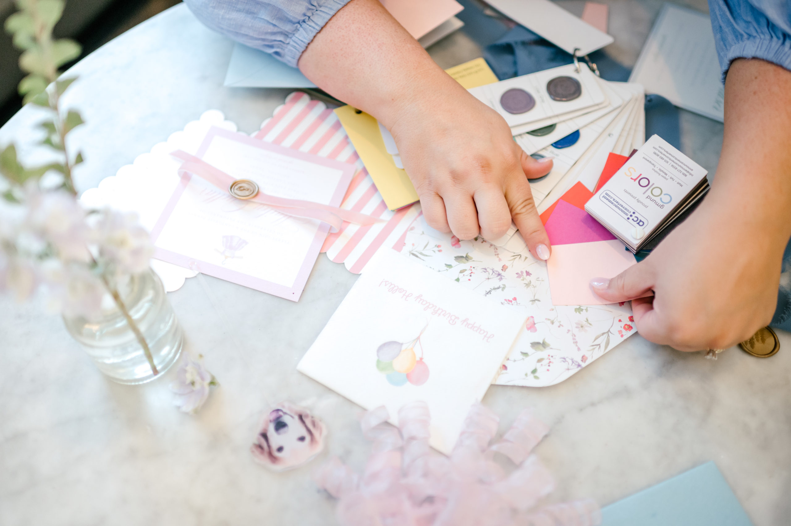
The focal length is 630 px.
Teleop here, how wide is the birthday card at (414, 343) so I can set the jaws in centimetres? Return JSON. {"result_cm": 11.6}
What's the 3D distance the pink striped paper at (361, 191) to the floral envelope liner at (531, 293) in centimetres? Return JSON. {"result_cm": 13.7}
